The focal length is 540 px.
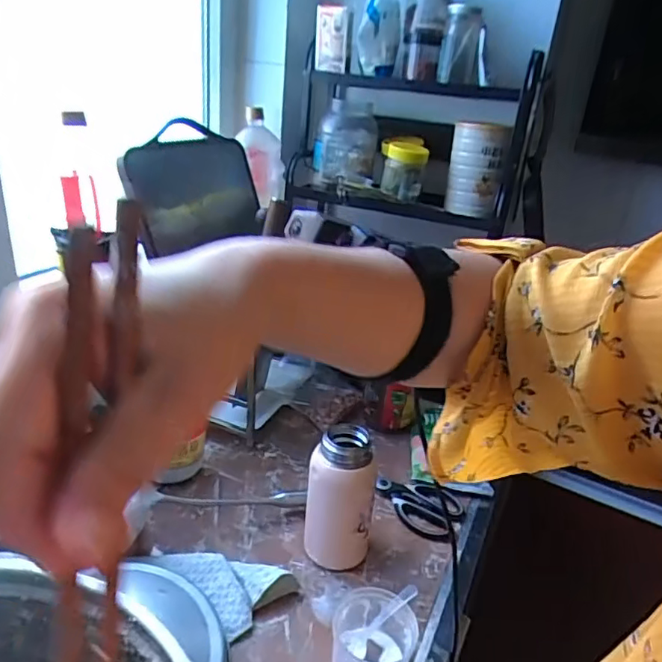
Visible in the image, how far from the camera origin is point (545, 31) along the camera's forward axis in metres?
0.871

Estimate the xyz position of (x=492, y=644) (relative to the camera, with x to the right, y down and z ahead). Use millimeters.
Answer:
(387, 753, 1302)

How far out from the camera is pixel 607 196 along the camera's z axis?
1116 mm

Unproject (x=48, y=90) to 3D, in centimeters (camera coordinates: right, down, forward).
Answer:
(-76.8, -65.6, 147.5)

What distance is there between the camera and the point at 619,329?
0.248 meters

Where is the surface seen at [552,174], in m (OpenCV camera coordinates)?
(0.435, -0.307, 1.063)

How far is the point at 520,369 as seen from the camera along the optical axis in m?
0.297

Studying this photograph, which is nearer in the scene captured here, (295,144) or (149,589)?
(149,589)

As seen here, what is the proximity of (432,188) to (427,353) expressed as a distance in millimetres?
818

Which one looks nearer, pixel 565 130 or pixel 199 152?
pixel 199 152

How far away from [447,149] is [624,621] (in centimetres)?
116.0

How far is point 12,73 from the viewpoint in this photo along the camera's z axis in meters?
1.469

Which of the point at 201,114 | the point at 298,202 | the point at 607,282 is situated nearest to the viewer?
the point at 607,282

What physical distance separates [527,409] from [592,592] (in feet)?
4.135

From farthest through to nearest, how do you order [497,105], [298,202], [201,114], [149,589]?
1. [201,114]
2. [298,202]
3. [497,105]
4. [149,589]

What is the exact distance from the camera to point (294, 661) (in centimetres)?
54.7

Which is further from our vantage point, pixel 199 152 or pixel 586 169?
pixel 586 169

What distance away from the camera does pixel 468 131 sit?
893 millimetres

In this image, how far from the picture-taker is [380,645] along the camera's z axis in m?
0.555

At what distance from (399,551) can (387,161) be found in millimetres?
622

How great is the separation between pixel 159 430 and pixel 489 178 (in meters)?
0.886

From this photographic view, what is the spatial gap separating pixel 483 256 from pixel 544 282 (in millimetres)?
49

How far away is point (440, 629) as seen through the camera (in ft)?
2.055
